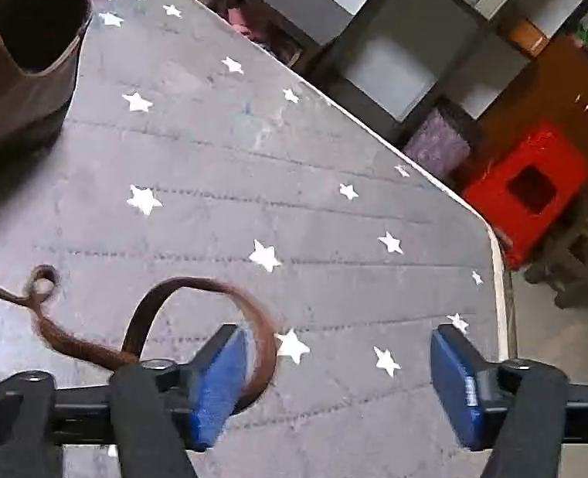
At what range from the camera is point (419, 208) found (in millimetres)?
545

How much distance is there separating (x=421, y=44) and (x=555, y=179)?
0.737m

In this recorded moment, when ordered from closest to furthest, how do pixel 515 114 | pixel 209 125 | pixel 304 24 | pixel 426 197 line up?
pixel 209 125 < pixel 426 197 < pixel 304 24 < pixel 515 114

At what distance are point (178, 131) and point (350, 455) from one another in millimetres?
248

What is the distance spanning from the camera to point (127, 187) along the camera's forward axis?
33.8 cm

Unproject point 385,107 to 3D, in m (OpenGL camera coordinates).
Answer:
(0.375, 0.540, -2.308)

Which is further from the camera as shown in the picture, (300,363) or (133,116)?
(133,116)

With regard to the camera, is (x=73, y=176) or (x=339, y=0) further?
(x=339, y=0)

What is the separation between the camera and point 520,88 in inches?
83.34

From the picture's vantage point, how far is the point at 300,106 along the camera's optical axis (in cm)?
54.6

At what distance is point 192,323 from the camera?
30.0cm

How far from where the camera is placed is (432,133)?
6.615ft

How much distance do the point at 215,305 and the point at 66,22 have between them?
0.179m

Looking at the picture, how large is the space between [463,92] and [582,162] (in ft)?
1.837

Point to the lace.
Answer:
(152, 306)

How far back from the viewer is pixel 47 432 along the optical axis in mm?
74

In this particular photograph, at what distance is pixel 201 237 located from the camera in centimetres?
34.7

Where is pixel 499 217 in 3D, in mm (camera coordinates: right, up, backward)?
(786, 76, -2121)
